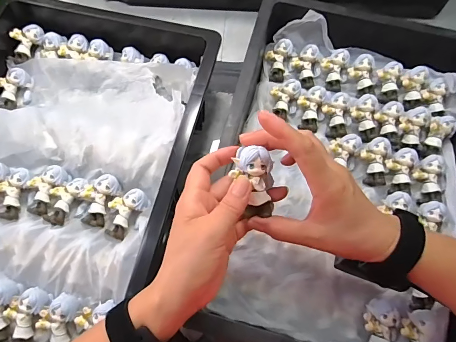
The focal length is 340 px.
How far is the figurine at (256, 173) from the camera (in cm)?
29.8
